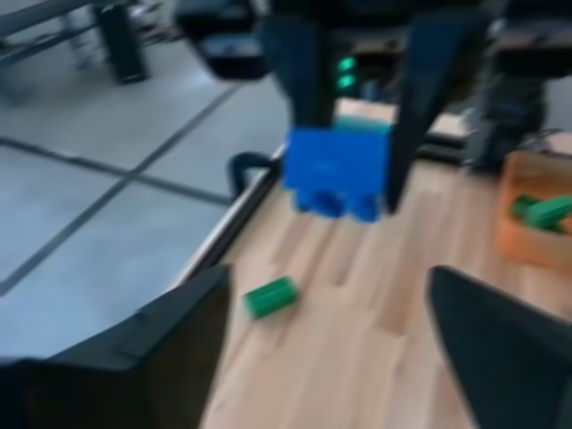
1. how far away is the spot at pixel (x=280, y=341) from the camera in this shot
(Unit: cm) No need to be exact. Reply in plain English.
Approximately 48 cm.
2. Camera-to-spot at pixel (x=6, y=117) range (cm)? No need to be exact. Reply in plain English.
That's 302 cm.
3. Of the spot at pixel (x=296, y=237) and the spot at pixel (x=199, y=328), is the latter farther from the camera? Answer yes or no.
no
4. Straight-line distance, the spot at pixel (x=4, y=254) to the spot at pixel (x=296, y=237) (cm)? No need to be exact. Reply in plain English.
192 cm
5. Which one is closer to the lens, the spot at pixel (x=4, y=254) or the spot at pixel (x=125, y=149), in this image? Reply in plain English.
The spot at pixel (x=4, y=254) is closer to the camera.
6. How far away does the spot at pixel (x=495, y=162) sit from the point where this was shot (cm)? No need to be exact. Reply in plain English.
That's 67 cm.
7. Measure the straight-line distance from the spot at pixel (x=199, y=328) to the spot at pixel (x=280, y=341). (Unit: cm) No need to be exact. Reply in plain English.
I'd say 42 cm.
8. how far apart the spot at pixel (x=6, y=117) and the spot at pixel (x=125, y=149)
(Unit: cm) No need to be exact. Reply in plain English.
Just about 122 cm.
